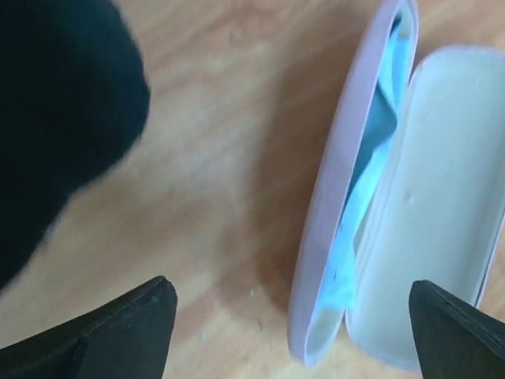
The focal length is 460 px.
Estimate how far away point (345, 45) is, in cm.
21.6
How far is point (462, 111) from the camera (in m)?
0.232
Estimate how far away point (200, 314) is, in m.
0.209
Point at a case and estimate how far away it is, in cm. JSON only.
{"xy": [432, 122], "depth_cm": 23.7}
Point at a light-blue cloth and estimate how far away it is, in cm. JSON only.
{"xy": [338, 283], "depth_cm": 20.2}
